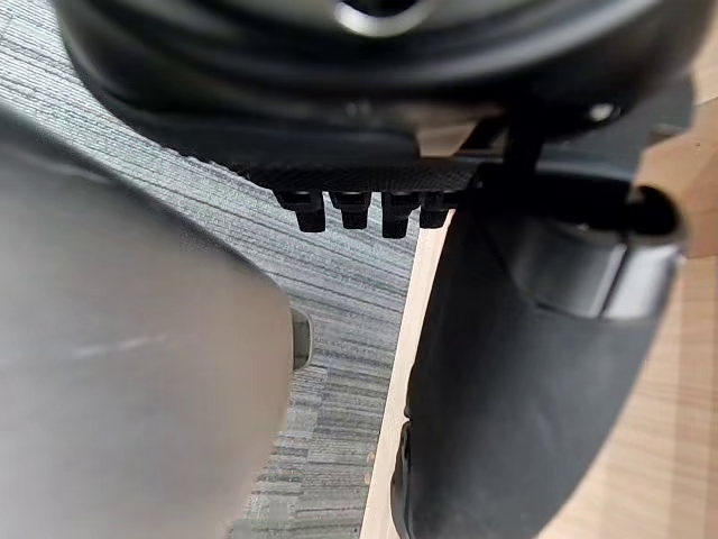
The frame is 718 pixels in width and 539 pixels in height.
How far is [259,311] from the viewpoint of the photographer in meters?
0.106

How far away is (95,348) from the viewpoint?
6.5 centimetres

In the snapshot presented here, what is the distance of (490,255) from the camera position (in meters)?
0.047

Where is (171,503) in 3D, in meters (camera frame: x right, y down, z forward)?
(-0.049, 0.052, 0.081)

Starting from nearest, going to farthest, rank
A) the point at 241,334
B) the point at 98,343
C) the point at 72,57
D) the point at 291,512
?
1. the point at 72,57
2. the point at 98,343
3. the point at 241,334
4. the point at 291,512

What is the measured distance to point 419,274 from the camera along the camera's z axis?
24.31 inches

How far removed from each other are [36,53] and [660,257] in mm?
604

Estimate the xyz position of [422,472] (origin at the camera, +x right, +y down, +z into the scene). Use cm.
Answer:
(0.9, 3.5, 6.4)

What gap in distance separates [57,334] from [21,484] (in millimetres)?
26

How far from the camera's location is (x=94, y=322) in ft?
0.214

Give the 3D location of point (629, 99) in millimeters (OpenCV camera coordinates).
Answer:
(33, -24, 44)

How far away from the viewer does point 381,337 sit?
1.929 feet

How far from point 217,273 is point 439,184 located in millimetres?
63

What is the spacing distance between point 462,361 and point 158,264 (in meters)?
0.070

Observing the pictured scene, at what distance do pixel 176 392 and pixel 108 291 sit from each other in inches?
1.10

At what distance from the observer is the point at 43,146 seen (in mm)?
63

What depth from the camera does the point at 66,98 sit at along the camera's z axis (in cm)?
39.0

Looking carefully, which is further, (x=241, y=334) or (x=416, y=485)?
(x=241, y=334)

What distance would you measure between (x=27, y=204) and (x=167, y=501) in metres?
0.070

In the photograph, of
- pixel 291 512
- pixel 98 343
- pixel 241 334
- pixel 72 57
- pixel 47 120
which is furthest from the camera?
pixel 291 512

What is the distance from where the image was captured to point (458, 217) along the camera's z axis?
5.3cm

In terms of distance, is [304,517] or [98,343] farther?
[304,517]

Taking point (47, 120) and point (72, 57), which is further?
point (47, 120)
